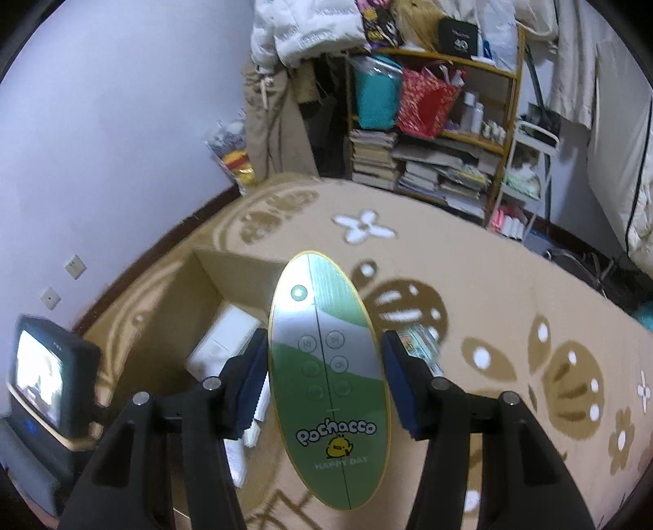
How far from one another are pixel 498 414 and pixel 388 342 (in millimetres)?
57

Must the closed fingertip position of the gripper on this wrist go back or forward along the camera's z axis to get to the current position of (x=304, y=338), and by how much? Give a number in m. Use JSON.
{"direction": "back", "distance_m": 0.019}

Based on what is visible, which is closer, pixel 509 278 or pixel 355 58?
pixel 509 278

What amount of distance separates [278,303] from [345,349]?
38 millimetres

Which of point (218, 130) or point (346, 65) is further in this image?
point (218, 130)

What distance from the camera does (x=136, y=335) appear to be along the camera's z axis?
18.0 cm

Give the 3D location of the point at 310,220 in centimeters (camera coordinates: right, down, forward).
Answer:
(-2.5, -8.9, 44.1)

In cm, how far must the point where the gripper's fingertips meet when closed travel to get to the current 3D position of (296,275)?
3.8

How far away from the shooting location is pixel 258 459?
0.662 ft

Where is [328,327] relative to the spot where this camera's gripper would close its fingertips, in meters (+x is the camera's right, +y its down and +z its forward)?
(0.001, -0.011, -0.017)

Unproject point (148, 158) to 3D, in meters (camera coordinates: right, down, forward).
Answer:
(-0.759, -0.485, 0.808)

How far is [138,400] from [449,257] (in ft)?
1.329

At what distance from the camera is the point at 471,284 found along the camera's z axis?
1.064 feet

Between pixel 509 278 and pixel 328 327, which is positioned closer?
pixel 328 327

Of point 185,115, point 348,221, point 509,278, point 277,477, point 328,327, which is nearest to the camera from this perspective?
point 328,327

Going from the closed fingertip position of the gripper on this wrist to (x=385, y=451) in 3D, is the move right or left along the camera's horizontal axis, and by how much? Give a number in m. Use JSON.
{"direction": "right", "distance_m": 0.027}

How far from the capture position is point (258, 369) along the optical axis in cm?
9.4

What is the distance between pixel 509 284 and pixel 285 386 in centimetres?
37.5

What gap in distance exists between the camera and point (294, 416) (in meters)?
0.098

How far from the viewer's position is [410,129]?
777mm

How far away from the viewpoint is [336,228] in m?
0.418

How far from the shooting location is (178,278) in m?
0.233

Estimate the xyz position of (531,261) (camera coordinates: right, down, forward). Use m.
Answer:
(0.377, -0.016, 0.345)

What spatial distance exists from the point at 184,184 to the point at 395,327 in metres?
1.154

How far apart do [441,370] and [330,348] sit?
0.204m

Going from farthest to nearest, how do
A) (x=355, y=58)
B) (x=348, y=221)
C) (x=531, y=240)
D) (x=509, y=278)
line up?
(x=531, y=240)
(x=355, y=58)
(x=348, y=221)
(x=509, y=278)

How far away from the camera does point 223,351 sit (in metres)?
0.265
